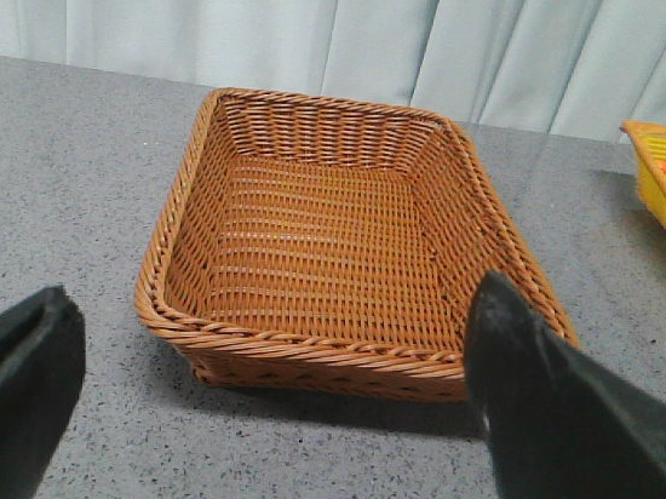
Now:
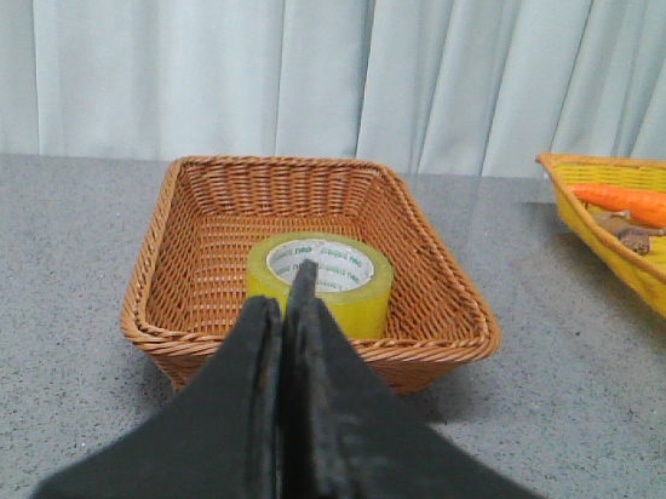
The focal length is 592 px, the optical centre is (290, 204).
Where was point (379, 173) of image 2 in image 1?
[441, 128]
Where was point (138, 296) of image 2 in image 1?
[158, 263]
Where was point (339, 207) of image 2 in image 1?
[390, 161]
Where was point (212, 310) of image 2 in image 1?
[241, 274]
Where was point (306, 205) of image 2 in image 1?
[354, 155]
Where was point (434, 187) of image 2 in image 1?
[495, 142]
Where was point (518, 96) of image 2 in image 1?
[609, 47]
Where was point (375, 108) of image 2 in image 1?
[442, 46]
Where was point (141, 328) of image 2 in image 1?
[157, 309]
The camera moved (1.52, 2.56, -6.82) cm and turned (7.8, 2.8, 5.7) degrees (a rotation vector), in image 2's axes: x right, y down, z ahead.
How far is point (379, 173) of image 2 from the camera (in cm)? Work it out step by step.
In image 1: (441, 128)
Lens distortion: small
Without the rotation = (441, 128) rotated by (-7.8, -2.8, -5.7) degrees = (405, 196)
Disparity in x = 405 - 379 = 26 px
Pixels from centre = 405 - 290 = 115 px
Depth = (focal length * move right - pixels from centre * move ahead) / disparity = (592 * 1.52 - 115 * (-6.82)) / 26 = (899.84 - (-784.3)) / 26 = 1684.14 / 26 = 64.8 cm
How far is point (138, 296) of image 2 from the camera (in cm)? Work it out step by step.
In image 1: (158, 263)
Lens distortion: small
Without the rotation = (158, 263) rotated by (-7.8, -2.8, -5.7) degrees = (134, 362)
Disparity in y = 362 - 296 = 66 px
Pixels from centre = 362 - 204 = 158 px
Depth = (focal length * move down - pixels from centre * move ahead) / disparity = (592 * 2.56 - 158 * (-6.82)) / 66 = (1515.52 - (-1077.56)) / 66 = 2593.08 / 66 = 39.3 cm
